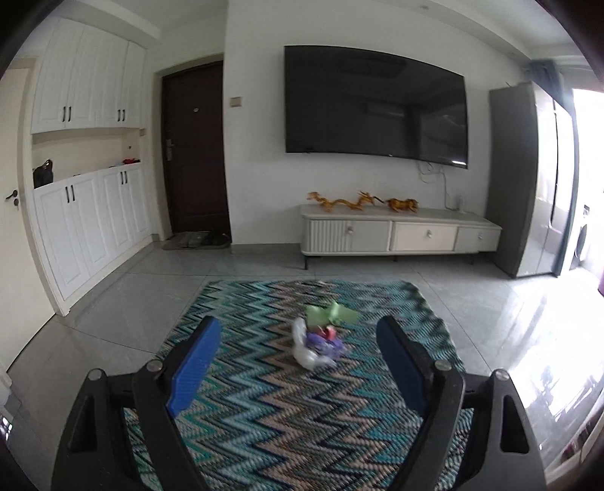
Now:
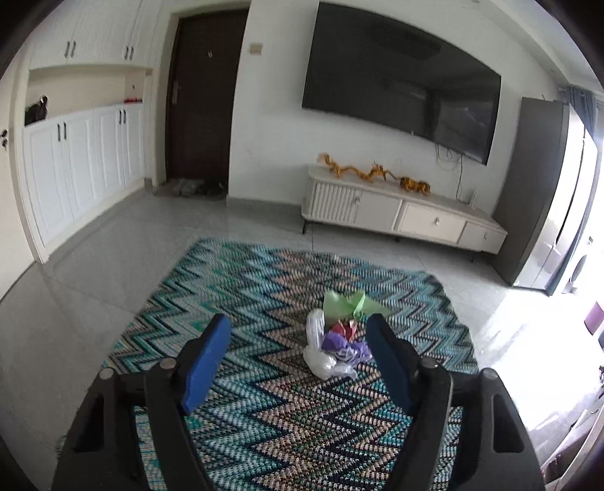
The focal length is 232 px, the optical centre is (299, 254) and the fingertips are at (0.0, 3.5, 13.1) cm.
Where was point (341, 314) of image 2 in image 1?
[321, 321]
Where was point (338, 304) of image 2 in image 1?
[318, 315]
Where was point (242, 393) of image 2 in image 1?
[246, 406]
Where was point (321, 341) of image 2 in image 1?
[304, 341]
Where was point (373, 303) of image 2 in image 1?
[350, 311]
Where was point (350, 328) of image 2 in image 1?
[328, 330]
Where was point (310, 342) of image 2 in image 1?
[295, 342]
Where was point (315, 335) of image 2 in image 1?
[298, 337]
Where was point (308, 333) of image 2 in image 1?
[293, 337]
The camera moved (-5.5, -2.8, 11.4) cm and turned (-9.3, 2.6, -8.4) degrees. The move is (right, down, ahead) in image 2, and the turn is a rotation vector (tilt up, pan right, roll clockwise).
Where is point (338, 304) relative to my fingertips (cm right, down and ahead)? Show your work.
Same point in image 1: (318, 315)
Lens distortion: small
Corrected for the turn = (318, 315) rotated by (9.3, -2.6, 8.4) degrees = (301, 277)
Shift in x = 301 − 338 = -37 px
Pixels from centre = 301 − 299 = 2 px
Depth = (focal length × move right − pixels from centre × move ahead) ÷ shift = (232 × (-5.5) − 2 × 11.4) ÷ (-37) = (-1276 − 22.8) ÷ (-37) = -1298.8 ÷ (-37) = 35.1 cm
Right of the camera ≈ 6.0 cm
Down from the camera ≈ 7.7 cm
Offset = (right, down, depth) − fingertips = (6.0, 7.7, 35.1) − (0.0, 3.5, 13.1) = (6.0, 4.2, 22.0) cm
Between the fingers? no
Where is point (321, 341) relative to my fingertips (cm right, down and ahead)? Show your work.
Same point in image 1: (304, 341)
Lens distortion: small
Corrected for the turn = (304, 341) rotated by (9.3, -2.6, 8.4) degrees = (284, 299)
Shift in y = 299 − 341 = -42 px
Pixels from centre = 299 − 254 = 45 px
Depth = (focal length × move down − pixels from centre × move ahead) ÷ shift = (232 × (-2.8) − 45 × 11.4) ÷ (-42) = (-649.6 − 513) ÷ (-42) = -1162.6 ÷ (-42) = 27.7 cm
Right of the camera ≈ 2.8 cm
Down from the camera ≈ 10.8 cm
Offset = (right, down, depth) − fingertips = (2.8, 10.8, 27.7) − (0.0, 3.5, 13.1) = (2.8, 7.3, 14.6) cm
Between the fingers? no
